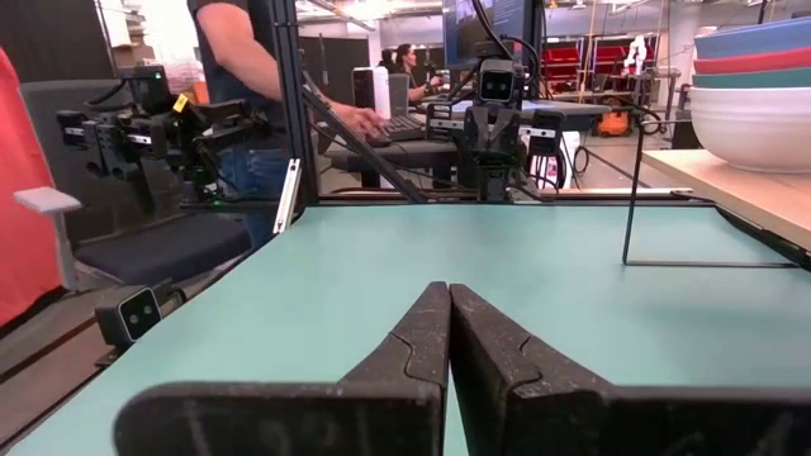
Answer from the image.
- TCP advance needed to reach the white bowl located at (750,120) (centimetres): 26
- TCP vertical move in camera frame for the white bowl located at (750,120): up
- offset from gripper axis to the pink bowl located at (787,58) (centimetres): right by 28 and up by 7
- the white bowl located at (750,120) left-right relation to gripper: right
